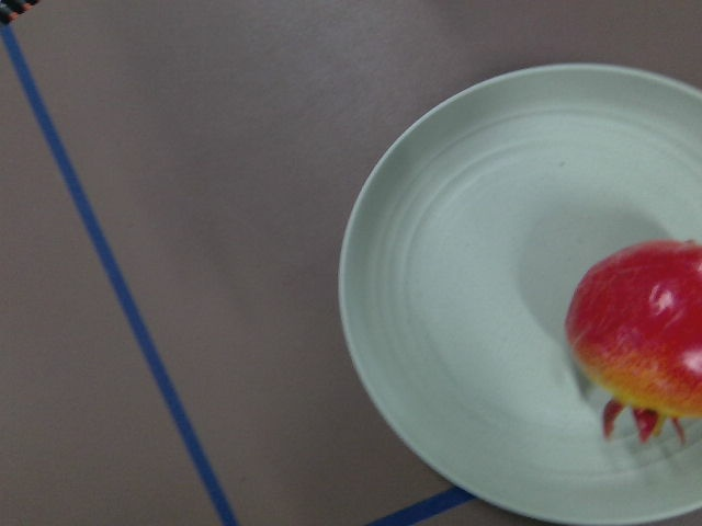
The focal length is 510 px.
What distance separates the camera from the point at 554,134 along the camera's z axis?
0.866ft

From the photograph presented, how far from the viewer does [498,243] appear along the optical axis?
0.270m

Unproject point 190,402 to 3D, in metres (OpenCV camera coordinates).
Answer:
(-0.097, 0.085, 0.304)

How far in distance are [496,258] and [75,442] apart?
0.281 meters

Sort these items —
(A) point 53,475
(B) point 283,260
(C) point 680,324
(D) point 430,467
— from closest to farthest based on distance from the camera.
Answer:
1. (C) point 680,324
2. (D) point 430,467
3. (B) point 283,260
4. (A) point 53,475

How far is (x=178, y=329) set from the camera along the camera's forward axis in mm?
307

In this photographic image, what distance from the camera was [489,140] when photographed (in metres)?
0.269

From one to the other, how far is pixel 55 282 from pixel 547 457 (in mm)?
310

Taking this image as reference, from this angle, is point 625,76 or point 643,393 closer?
point 643,393

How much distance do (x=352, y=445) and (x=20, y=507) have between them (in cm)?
22.5

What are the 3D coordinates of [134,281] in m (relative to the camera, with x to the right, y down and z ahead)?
(-0.135, 0.012, 0.314)

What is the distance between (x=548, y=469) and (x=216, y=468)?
18.5cm

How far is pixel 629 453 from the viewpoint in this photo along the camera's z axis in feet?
0.818

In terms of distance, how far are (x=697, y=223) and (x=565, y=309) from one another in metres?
0.076

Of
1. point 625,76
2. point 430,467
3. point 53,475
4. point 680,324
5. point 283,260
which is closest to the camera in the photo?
point 680,324

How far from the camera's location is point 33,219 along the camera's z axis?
0.330 metres

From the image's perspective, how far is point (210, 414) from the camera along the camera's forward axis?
11.85 inches

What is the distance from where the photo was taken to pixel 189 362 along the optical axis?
30.5 centimetres

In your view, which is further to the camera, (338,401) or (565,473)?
(338,401)

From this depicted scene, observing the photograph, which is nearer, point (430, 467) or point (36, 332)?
point (430, 467)

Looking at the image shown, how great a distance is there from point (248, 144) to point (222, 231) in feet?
0.181

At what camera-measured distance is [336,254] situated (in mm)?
291

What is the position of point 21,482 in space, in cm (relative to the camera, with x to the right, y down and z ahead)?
(-21.3, 14.3, 32.4)
